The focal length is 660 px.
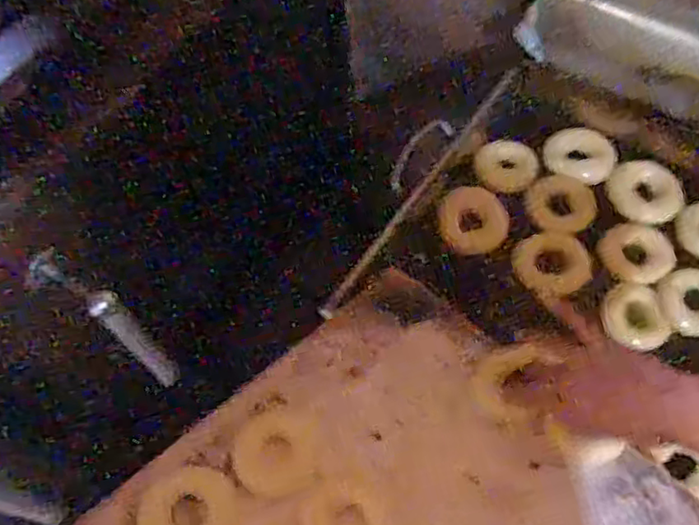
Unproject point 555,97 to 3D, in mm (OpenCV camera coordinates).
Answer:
(299, -239, 954)

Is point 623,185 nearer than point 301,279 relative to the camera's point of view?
No

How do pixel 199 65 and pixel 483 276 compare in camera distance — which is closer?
pixel 199 65

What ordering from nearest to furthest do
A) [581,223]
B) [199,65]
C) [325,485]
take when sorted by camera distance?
[325,485]
[199,65]
[581,223]

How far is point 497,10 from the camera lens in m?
0.92

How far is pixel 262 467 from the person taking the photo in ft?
2.09

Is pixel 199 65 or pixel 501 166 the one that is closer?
pixel 199 65

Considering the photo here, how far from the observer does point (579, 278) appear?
0.86 m

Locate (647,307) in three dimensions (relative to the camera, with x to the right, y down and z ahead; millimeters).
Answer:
(386, 57, 834)

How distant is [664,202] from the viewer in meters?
0.89

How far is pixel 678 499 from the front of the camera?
0.64 meters

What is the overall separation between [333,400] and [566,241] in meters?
0.41

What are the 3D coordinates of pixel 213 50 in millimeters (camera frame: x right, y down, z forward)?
(-141, -221, 714)

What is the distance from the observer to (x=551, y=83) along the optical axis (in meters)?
0.95

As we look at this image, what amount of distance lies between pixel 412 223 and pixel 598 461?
36.9 cm

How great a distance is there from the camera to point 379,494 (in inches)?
24.80

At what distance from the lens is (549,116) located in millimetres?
959

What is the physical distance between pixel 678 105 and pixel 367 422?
2.088ft

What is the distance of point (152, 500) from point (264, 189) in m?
0.34

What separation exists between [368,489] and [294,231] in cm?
29.9

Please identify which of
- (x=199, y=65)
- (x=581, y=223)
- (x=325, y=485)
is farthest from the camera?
(x=581, y=223)

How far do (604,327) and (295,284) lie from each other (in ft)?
1.32

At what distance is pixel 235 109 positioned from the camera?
732 mm
